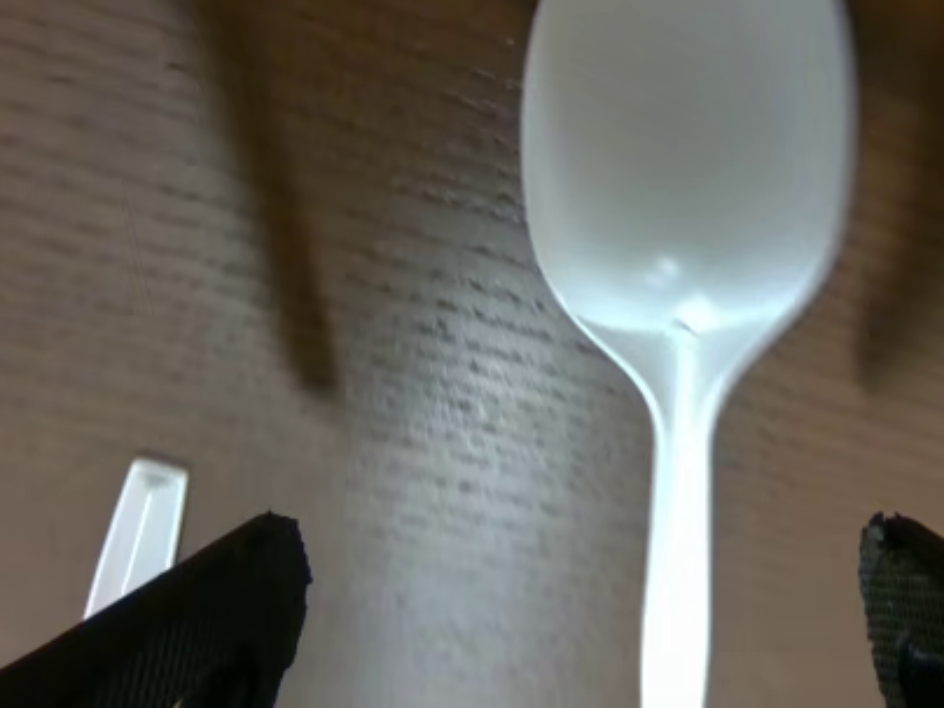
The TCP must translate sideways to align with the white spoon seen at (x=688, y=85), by 0.5 in right.
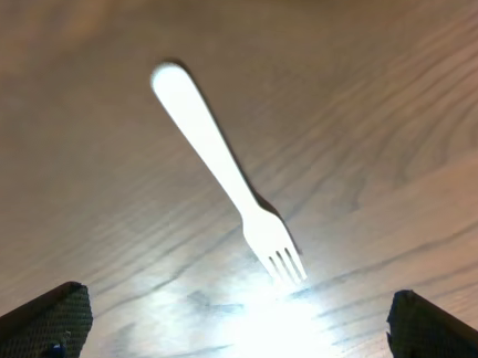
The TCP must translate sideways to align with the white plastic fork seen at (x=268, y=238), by 0.8 in right.
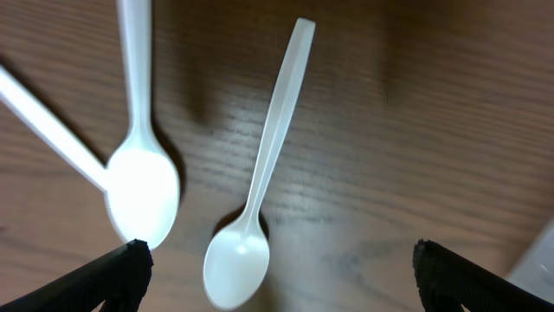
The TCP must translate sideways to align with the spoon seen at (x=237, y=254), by 0.9 in left.
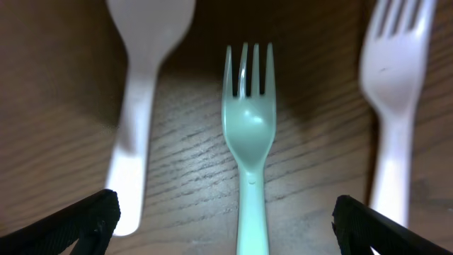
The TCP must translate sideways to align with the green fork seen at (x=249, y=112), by 0.5 in right.
